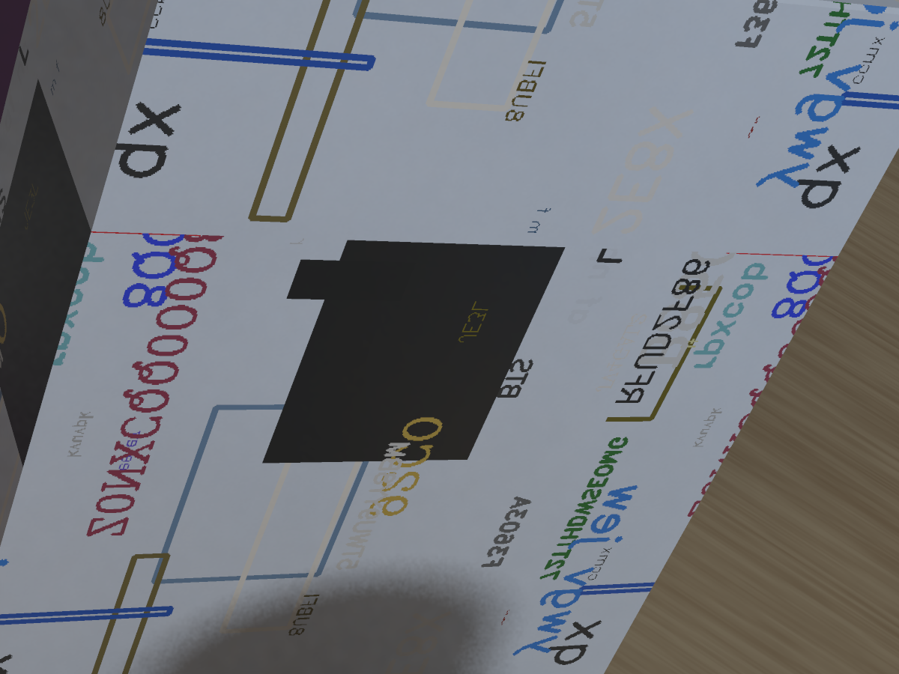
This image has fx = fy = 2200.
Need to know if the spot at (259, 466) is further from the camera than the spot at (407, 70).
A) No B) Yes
B
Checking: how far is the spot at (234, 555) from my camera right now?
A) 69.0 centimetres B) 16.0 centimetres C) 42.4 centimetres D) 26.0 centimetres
C
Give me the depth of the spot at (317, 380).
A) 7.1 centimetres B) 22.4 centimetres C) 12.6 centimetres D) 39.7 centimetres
D
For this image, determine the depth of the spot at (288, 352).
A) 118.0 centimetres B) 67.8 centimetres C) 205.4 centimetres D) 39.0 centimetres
D
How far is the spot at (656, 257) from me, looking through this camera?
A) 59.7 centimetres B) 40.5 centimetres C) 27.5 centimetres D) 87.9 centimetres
B
